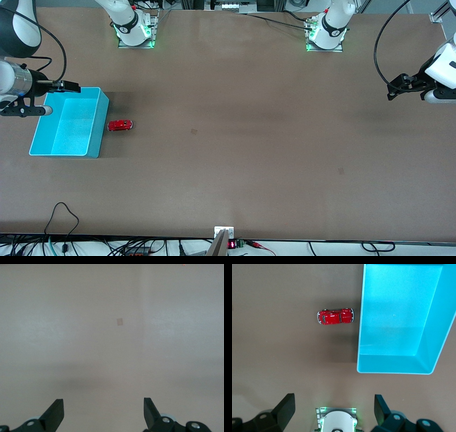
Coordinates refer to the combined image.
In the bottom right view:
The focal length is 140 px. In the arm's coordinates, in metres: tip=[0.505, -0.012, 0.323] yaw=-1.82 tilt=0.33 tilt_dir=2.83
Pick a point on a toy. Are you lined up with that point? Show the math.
Toy: pixel (335, 316)
Where the gripper would land: (342, 324)
Error right in the picture ≈ -0.020 m
Error up in the picture ≈ 0.033 m
Picture right, in the arm's axes = (cos(yaw), sin(yaw)) = (cos(-1.82), sin(-1.82)) = (-0.247, -0.969)
Picture up, in the arm's axes = (-sin(yaw), cos(yaw)) = (0.969, -0.247)
Move = error right · picture right + error up · picture up = -0.020 · (-0.247, -0.969) + 0.033 · (0.969, -0.247) = (0.037, 0.011) m
Target = tip + move = (0.505, -0.012) + (0.037, 0.011) = (0.542, -0.001) m
Length of the move = √(0.037² + 0.011²) = 0.039 m
Lined up (within 0.02 m)? 0.039 ≥ 0.02, so no
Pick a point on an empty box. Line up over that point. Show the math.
Empty box: pixel (400, 309)
Where the gripper would land: (342, 324)
Error right in the picture ≈ 0.187 m
Error up in the picture ≈ 0.050 m
Picture right, in the arm's axes = (cos(yaw), sin(yaw)) = (cos(-1.82), sin(-1.82)) = (-0.247, -0.969)
Picture up, in the arm's axes = (-sin(yaw), cos(yaw)) = (0.969, -0.247)
Move = error right · picture right + error up · picture up = 0.187 · (-0.247, -0.969) + 0.050 · (0.969, -0.247) = (0.002, -0.194) m
Target = tip + move = (0.505, -0.012) + (0.002, -0.194) = (0.507, -0.206) m
Length of the move = √(0.002² + (-0.194)²) = 0.194 m
Lined up already (within 0.02 m)? 0.194 ≥ 0.02, so no
